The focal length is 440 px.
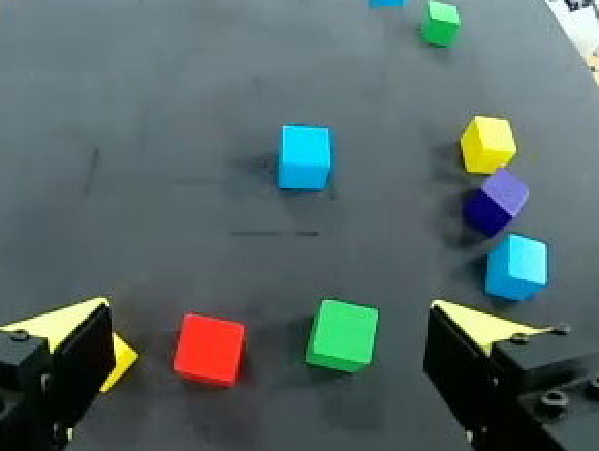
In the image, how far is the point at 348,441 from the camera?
0.721 ft

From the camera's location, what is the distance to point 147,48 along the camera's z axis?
1.096 ft

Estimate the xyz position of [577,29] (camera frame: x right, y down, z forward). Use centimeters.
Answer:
(128.6, -80.7, 153.1)

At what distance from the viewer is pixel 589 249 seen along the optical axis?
293mm

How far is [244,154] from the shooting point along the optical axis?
0.296 metres

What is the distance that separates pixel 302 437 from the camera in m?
0.218

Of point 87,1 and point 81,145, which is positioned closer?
point 81,145

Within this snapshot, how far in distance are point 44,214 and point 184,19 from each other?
22.0cm

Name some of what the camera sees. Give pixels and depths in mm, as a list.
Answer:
- red cube (209, 348): 206 mm

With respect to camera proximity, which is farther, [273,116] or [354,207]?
[273,116]

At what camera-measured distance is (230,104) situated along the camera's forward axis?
31.5cm

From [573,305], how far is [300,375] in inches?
7.90

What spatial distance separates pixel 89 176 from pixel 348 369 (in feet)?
0.676

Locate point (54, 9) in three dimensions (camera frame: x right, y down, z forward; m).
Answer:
(-0.248, -0.210, 0.349)

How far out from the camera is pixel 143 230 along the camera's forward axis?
261 millimetres

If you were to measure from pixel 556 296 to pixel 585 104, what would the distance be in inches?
9.05

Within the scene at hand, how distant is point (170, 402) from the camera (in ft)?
0.714

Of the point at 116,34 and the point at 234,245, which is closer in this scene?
the point at 234,245
